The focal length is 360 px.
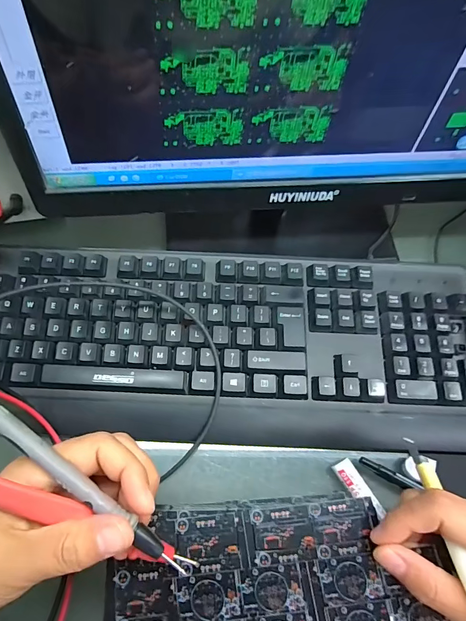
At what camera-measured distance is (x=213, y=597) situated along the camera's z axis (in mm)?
183

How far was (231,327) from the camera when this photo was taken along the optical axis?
11.61 inches

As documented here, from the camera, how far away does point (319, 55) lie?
9.71 inches

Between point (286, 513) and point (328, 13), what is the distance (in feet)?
0.964

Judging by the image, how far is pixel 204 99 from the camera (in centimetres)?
25.4

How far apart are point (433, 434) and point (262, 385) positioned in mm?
143

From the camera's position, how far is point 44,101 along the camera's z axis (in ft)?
0.782

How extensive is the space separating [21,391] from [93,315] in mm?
81

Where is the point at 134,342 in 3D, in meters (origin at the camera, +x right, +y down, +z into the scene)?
(-0.081, 0.029, 0.279)

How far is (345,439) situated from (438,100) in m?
0.251

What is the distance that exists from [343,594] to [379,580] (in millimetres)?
23

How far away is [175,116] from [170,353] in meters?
0.167

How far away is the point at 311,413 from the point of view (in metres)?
0.291

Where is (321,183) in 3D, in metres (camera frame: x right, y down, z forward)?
(0.068, -0.098, 0.314)

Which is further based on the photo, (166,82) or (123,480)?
(166,82)

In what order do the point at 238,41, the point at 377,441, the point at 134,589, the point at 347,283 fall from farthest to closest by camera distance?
the point at 347,283, the point at 377,441, the point at 238,41, the point at 134,589

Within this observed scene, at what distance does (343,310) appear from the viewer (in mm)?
313

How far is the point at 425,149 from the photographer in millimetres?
306

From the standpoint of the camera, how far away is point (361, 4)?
0.759 ft

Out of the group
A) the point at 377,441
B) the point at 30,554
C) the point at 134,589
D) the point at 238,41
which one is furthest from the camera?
the point at 377,441

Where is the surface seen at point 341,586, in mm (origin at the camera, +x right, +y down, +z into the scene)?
(63, 163, 196)

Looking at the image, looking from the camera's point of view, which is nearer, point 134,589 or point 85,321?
point 134,589

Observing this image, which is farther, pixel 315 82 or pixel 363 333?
pixel 363 333
